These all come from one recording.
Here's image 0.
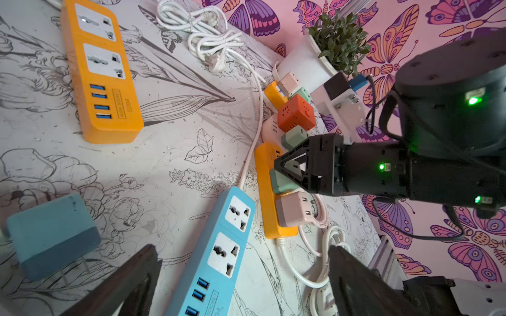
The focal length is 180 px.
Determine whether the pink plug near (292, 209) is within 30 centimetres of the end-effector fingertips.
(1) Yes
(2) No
(1) Yes
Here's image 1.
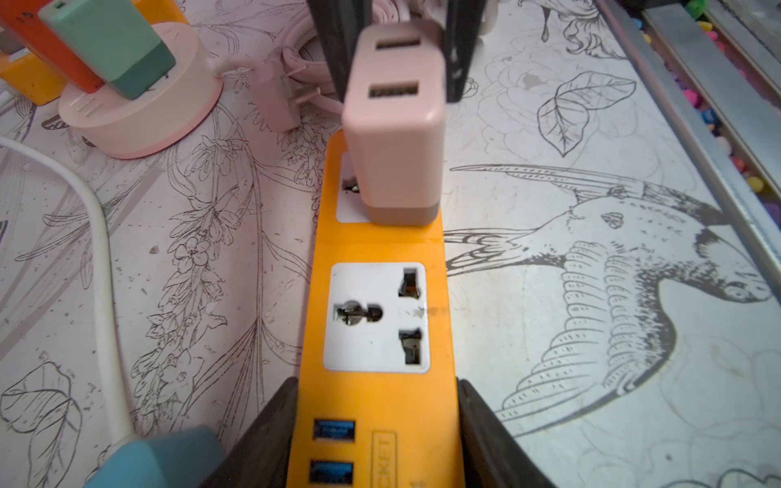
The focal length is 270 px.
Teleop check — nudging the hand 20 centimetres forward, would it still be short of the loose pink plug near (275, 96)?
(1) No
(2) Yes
(1) No
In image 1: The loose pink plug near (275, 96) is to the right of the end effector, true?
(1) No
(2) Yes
(1) No
